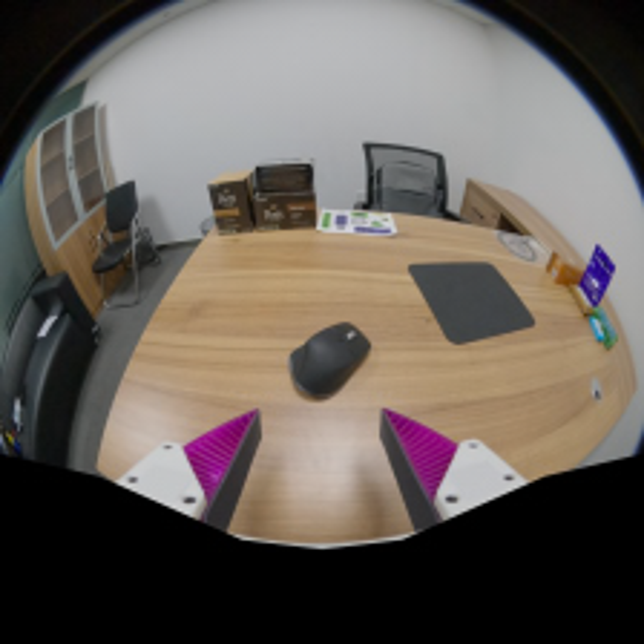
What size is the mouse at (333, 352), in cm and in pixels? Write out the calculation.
True size ≈ 10.9 cm
Edge pixels: (299, 388), (357, 329)
Apparent size = √((357 − 299)² + (388 − 329)²) = 83 px
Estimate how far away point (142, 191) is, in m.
1.522
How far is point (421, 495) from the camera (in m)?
0.073
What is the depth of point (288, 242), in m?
0.549
